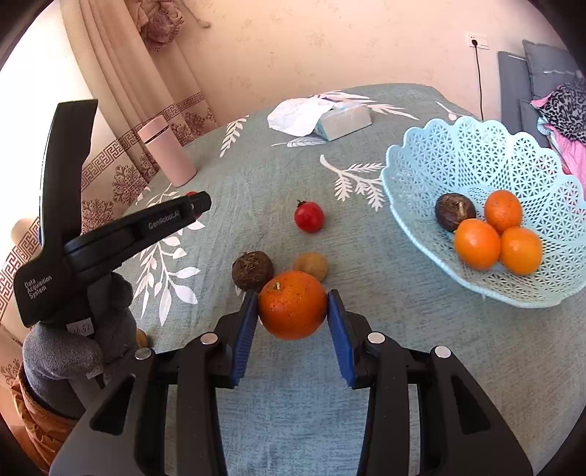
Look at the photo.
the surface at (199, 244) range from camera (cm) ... 27.4
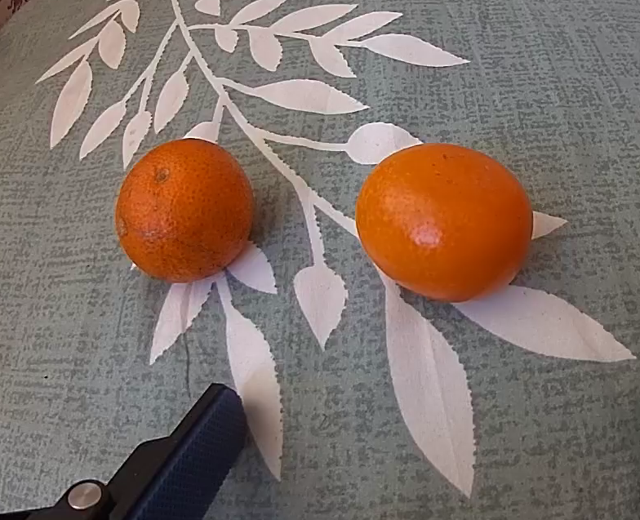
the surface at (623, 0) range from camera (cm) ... 17.9
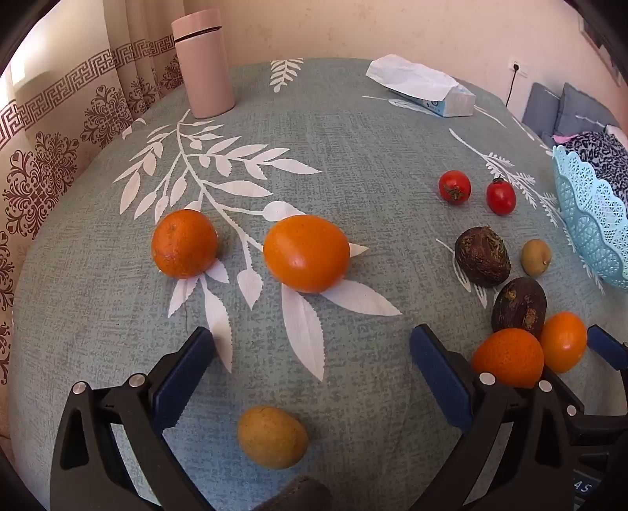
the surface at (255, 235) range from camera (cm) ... 14.6
